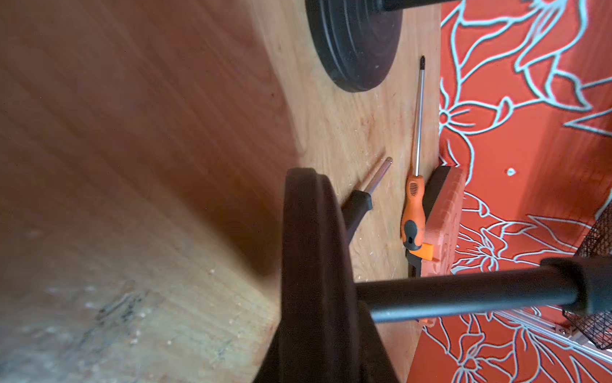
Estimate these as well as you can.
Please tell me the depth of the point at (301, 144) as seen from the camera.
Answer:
15.7 cm from the camera.
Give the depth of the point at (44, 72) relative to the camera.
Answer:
Approximately 7.2 cm.
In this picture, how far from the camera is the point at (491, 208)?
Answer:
56.3 cm.
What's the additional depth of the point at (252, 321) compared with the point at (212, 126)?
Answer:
The point at (252, 321) sits 4.8 cm further back.
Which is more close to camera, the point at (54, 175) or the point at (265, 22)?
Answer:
Should be the point at (54, 175).
